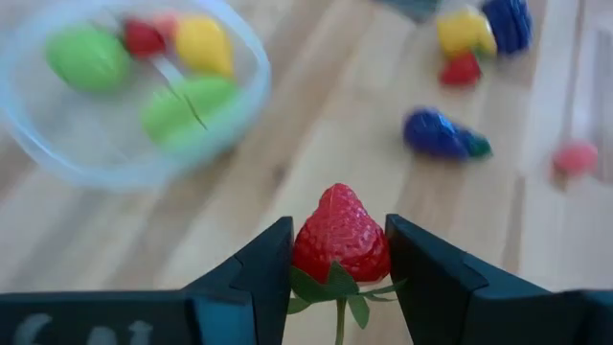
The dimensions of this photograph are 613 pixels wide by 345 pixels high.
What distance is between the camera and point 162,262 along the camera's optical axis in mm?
214

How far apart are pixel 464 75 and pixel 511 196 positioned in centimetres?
11.7

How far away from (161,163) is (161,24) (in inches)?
5.49

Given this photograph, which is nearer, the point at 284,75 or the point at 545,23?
the point at 284,75

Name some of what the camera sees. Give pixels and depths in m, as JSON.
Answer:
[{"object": "red toy strawberry", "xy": [341, 233], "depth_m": 0.095}]

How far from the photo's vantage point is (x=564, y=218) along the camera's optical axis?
0.255 m

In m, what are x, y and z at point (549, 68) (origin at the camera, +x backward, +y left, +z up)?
(-0.324, -0.253, 0.113)

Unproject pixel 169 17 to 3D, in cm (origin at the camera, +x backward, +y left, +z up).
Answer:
(-26.2, 12.0, 13.4)

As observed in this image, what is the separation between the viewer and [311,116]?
273mm

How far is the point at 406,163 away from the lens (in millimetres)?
263

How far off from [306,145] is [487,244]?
163 millimetres

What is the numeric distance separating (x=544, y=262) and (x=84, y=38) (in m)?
0.389

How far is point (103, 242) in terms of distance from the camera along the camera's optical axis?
21.6 centimetres

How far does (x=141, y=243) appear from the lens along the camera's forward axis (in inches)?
8.57

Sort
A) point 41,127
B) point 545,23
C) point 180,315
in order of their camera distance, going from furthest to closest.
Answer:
1. point 545,23
2. point 41,127
3. point 180,315

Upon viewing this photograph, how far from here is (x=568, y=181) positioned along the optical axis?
0.886ft

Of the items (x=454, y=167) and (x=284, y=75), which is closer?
(x=454, y=167)

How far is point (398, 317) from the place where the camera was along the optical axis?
21.3cm
